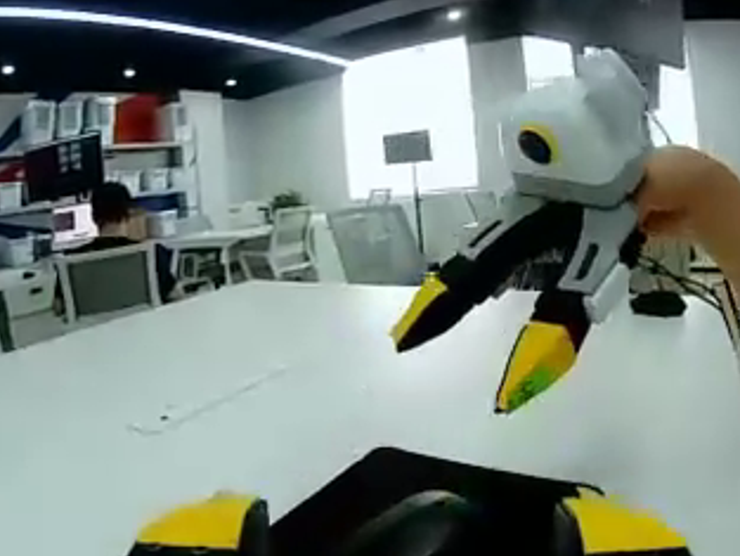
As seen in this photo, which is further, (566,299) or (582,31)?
(582,31)

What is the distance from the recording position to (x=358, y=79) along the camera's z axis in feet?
18.808

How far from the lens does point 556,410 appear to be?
1.511 ft

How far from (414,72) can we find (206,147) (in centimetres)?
265.2

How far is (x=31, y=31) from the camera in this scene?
3338 mm

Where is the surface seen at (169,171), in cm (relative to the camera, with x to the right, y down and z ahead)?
(-229.9, -118.6, 525.3)

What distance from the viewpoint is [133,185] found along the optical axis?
491.2cm

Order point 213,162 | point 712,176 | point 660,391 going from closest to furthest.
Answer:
point 712,176
point 660,391
point 213,162

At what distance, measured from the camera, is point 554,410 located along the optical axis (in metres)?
0.461

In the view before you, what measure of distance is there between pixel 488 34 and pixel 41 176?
4.523m

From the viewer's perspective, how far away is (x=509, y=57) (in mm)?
4806

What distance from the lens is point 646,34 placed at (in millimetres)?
903

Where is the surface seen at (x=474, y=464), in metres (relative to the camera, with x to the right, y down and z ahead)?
(0.085, 0.157, 0.389)

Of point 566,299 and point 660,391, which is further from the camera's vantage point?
point 660,391

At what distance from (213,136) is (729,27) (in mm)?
5828

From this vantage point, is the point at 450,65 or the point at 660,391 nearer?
the point at 660,391

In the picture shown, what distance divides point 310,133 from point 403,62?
1480 mm

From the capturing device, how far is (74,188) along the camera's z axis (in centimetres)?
250.7

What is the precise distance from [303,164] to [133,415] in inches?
233.50

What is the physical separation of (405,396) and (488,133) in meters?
4.979

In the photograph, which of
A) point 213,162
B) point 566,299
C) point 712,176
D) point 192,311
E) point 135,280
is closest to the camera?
point 566,299

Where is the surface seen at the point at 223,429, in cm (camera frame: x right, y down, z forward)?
(-15.6, 15.9, 49.5)

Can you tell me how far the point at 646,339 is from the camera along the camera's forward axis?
23.94 inches
